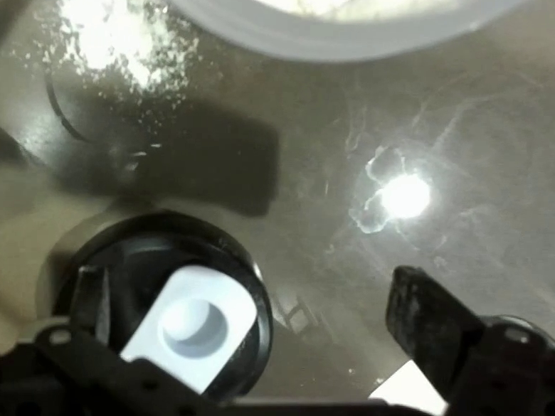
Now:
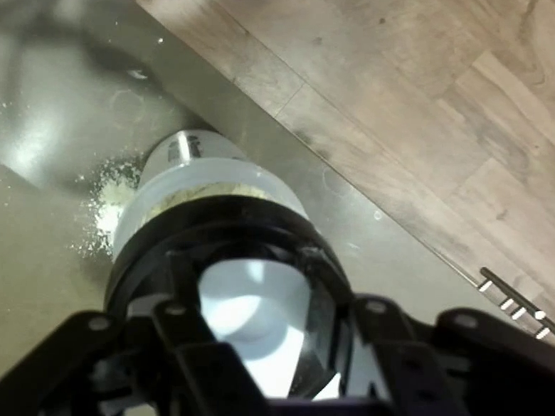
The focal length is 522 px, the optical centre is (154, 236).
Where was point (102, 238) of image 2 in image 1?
[69, 39]
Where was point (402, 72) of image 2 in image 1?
hidden
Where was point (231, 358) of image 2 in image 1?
on the gripper
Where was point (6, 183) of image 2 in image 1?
out of view
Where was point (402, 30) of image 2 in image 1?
hidden
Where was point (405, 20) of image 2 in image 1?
hidden
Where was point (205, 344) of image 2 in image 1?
on the gripper
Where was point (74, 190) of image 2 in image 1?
out of view
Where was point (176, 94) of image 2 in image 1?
out of view
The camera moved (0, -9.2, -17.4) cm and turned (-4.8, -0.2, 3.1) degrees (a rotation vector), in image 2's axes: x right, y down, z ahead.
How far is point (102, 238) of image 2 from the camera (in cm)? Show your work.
Match in image 1: (69, 39)
Lens distortion: small
With the camera's turn undone = (69, 39) rotated by (4.8, 0.2, -3.1) degrees = (56, -7)
Parallax in y = -7 - 238 = -245 px
Pixels from centre = -7 - 236 = -243 px
Depth = (focal length · move down - pixels from centre · move ahead) / parallax = (522 · (-9.2) - (-243) · (-17.4)) / (-245) = (-4802.4 - 4228.2) / (-245) = -9030.6 / (-245) = 36.9 cm
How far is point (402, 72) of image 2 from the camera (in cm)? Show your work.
Match in image 1: hidden, so can't triangulate
Depth ≈ 124.2 cm
